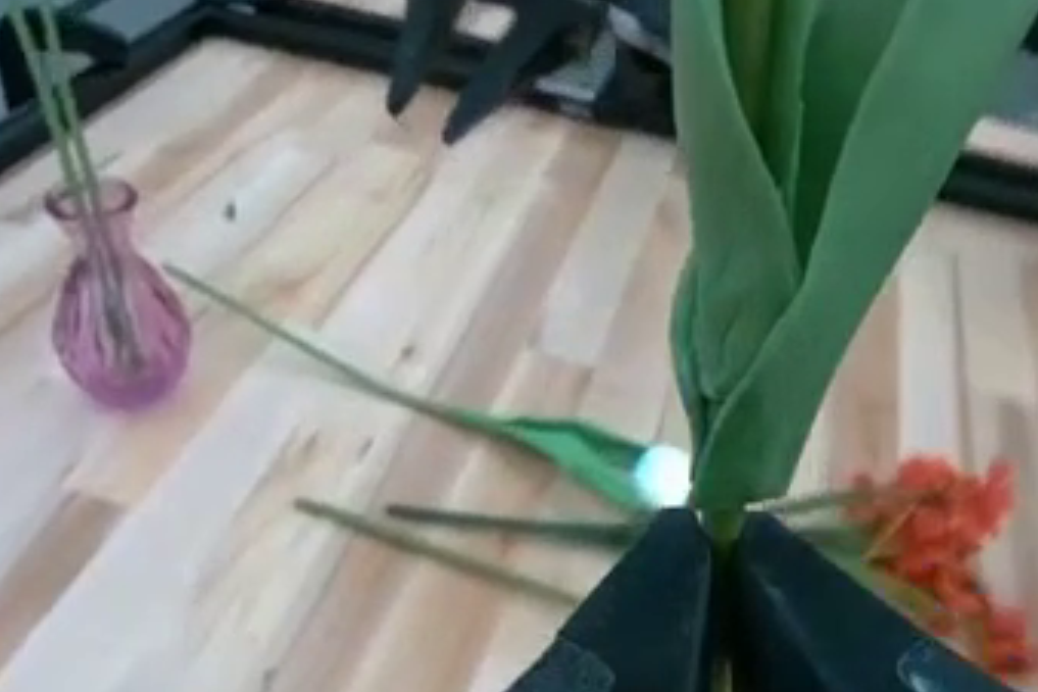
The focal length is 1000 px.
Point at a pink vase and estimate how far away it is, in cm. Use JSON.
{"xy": [120, 329], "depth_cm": 46.3}
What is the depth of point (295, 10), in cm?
83.4
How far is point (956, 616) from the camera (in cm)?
45.9
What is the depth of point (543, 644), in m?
0.43
